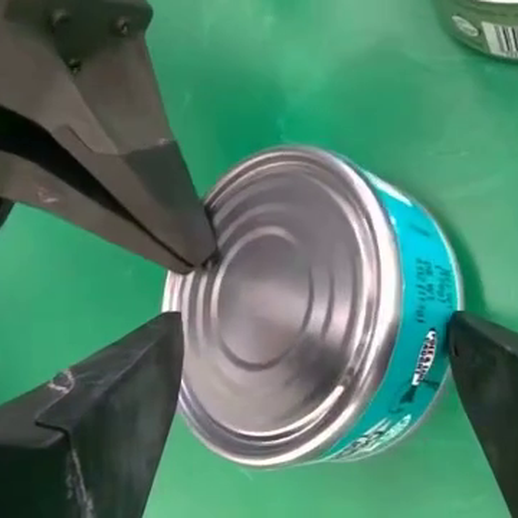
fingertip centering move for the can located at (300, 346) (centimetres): 0.7 left / 0.2 down
